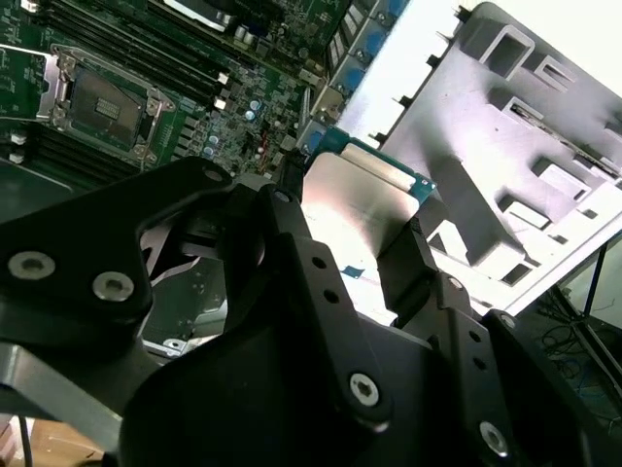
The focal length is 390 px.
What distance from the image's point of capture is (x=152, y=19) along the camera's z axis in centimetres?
29.1

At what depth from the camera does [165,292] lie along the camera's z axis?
325 millimetres

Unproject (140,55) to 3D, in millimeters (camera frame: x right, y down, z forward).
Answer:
(-136, -141, 305)

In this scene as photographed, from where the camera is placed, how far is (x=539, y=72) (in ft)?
0.990

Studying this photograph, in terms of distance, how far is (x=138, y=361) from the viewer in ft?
0.219

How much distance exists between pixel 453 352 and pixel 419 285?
4.3 cm

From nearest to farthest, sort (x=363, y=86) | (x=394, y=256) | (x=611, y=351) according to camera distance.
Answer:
(x=394, y=256), (x=363, y=86), (x=611, y=351)

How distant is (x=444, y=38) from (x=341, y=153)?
240 mm

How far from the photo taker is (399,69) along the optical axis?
0.171m

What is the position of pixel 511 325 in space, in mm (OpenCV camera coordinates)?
(58, 27, 110)

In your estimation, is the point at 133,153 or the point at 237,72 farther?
the point at 133,153

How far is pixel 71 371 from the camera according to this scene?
61mm

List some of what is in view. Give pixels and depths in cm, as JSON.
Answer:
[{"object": "cpu", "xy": [356, 205], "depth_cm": 14.4}]

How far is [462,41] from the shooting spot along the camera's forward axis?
31.2 cm

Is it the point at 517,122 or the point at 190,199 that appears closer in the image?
the point at 190,199

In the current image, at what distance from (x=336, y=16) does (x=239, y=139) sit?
129 millimetres

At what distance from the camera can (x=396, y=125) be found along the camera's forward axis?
1.166 feet

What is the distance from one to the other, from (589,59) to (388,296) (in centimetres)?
31.9
